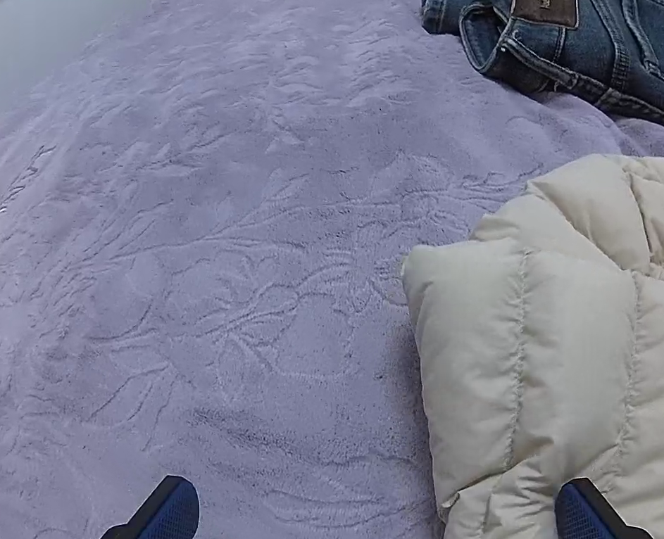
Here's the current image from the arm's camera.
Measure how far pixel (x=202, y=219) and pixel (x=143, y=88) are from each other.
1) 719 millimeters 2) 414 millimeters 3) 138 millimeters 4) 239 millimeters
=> 4
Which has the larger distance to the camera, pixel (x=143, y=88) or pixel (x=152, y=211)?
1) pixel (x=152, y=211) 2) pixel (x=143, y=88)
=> 2
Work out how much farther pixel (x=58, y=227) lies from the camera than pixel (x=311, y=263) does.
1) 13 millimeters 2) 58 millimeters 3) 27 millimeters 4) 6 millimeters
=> 2
